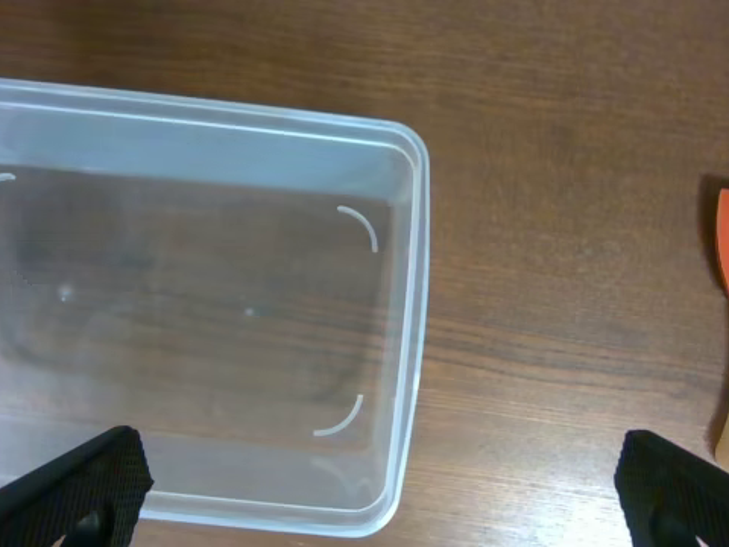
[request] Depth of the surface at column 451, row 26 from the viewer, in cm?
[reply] 31.9 centimetres
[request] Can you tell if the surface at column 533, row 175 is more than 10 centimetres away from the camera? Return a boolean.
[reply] true
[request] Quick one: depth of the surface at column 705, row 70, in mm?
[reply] 311 millimetres
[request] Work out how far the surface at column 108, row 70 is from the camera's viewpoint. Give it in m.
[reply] 0.331 metres
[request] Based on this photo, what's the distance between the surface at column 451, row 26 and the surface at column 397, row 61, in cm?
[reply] 4.2 centimetres
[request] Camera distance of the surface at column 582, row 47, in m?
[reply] 0.315 metres
